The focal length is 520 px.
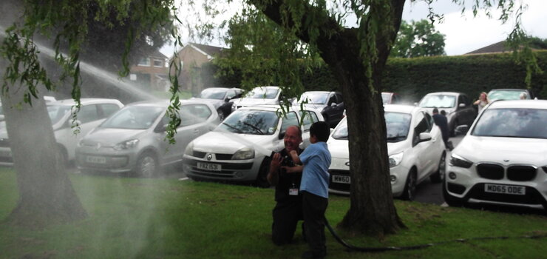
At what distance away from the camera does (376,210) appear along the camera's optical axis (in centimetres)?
621

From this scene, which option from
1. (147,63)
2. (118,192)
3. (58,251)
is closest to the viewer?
(58,251)

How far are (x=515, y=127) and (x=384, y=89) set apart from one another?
75.6 feet

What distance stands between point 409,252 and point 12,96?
4.91 meters

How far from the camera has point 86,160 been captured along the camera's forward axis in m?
10.8

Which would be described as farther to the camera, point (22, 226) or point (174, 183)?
point (174, 183)

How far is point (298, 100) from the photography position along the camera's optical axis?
509cm

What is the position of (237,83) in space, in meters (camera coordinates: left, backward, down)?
(2.20, -32.25, -2.79)

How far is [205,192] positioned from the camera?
9125 millimetres

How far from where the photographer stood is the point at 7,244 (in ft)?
18.7

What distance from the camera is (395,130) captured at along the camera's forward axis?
10.2m

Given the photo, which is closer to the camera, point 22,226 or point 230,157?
point 22,226

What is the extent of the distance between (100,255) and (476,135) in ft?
21.8

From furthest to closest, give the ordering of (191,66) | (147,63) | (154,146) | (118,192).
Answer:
(147,63) → (154,146) → (118,192) → (191,66)

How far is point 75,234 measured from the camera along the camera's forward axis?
20.1 feet

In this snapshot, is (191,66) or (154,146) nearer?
(191,66)

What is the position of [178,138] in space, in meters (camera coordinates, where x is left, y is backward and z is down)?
(2.12, -11.70, 0.19)

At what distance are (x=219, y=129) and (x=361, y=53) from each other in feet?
23.1

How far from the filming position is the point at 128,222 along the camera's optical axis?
6.79 metres

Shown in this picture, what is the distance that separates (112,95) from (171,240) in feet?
56.6

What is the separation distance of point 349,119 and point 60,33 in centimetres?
330

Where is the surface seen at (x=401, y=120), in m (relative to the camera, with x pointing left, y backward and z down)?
(-2.58, -10.61, -0.19)

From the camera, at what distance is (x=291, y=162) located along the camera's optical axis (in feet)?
18.4
